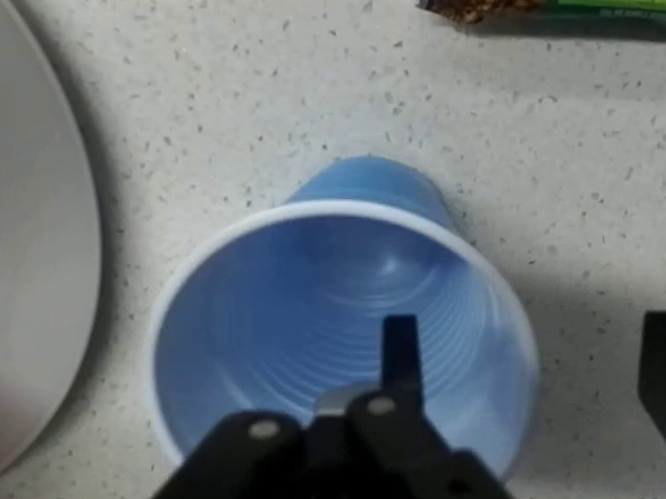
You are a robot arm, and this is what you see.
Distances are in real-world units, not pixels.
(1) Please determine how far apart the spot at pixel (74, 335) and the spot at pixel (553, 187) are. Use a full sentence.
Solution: The distance from the spot at pixel (74, 335) to the spot at pixel (553, 187) is 187 millimetres.
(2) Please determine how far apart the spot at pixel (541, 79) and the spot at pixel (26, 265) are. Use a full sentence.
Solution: The distance from the spot at pixel (541, 79) to the spot at pixel (26, 265) is 199 millimetres.
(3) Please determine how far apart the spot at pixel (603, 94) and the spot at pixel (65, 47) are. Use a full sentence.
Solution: The distance from the spot at pixel (603, 94) to the spot at pixel (65, 47) is 187 millimetres.
